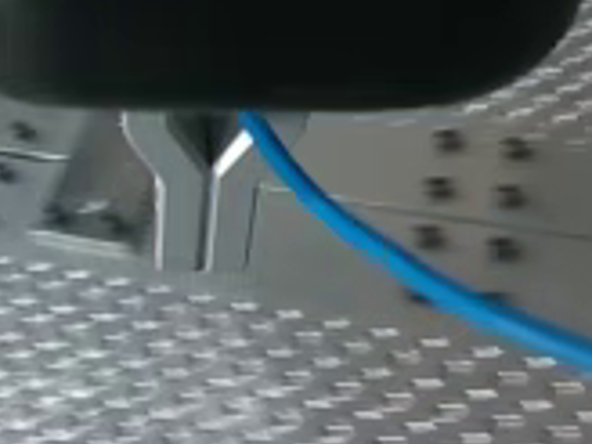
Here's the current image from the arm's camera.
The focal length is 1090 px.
**Does pixel (279, 442) appear deeper in the image than pixel (27, 142)? Reply YES or NO.**
NO

**What's the as-the-crow-flies distance from pixel (265, 330) to pixel (120, 395) in inches? Reply in plain English.**
It comes to 2.7 inches.

**Ranking pixel (539, 167) and pixel (120, 395) by distance from the camera, which comes out farther? Reply in plain English.**
Pixel (539, 167) is the farther one.

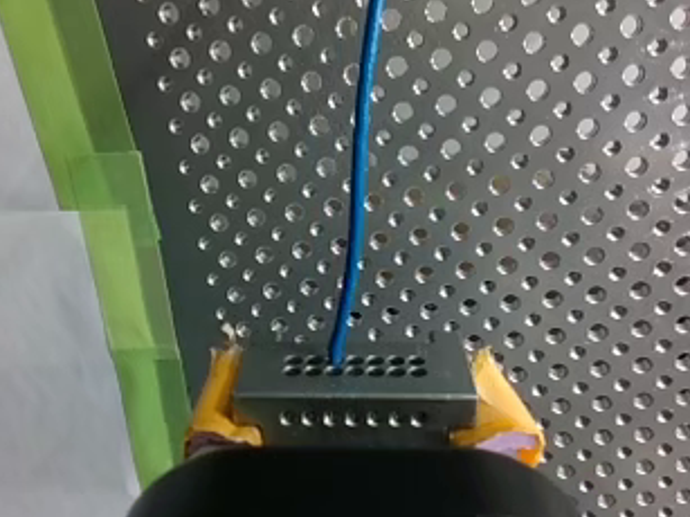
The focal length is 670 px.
**Does the connector at (353, 381) appear deeper in the image than pixel (223, 135)? Reply YES or NO.**
NO

**What's the as-the-crow-flies distance from pixel (616, 320) to pixel (223, 135) in inches? Reply in plain English.**
It comes to 8.3 inches.

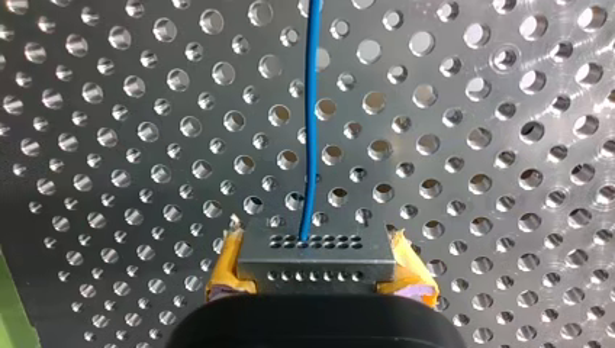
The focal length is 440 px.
**Does the perforated table at (472, 145) appear deeper in the image than the grey connector at (318, 253)? Reply YES or NO.**
YES

**What's the as-the-crow-flies distance from the perforated table at (472, 145) to the grey connector at (318, 253) in inches? Reply in plain English.**
It comes to 3.8 inches.

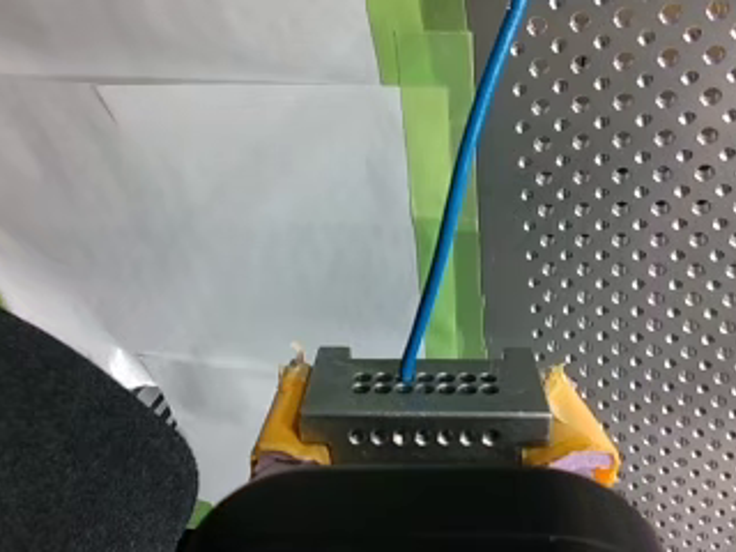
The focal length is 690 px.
**Does pixel (182, 304) appear deeper in the image than pixel (385, 88)? Reply YES or NO.**
YES

**What's the as-the-crow-flies distance from pixel (141, 272) to pixel (295, 134) in inches? Reply in plain English.**
It comes to 7.9 inches.

